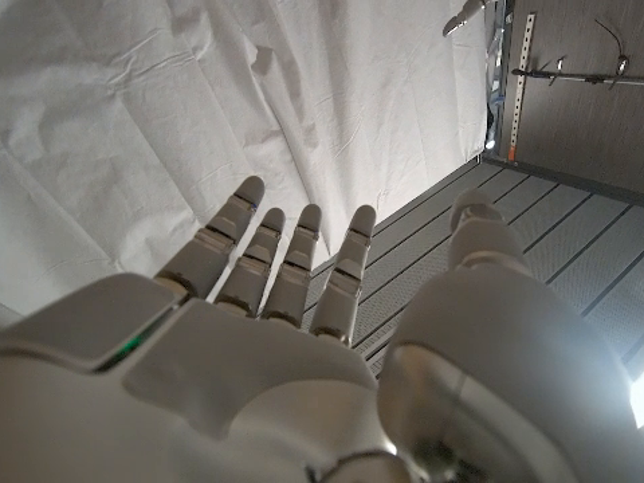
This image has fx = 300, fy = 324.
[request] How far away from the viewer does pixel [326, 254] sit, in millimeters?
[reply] Looks like 1080mm.
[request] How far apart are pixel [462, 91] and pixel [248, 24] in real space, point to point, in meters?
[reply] approx 0.799m
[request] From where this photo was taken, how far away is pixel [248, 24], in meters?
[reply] 0.705m.
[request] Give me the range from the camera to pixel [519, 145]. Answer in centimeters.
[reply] Maybe 224.9cm.
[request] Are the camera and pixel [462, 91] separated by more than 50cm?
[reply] yes
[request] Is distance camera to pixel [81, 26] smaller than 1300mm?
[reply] yes
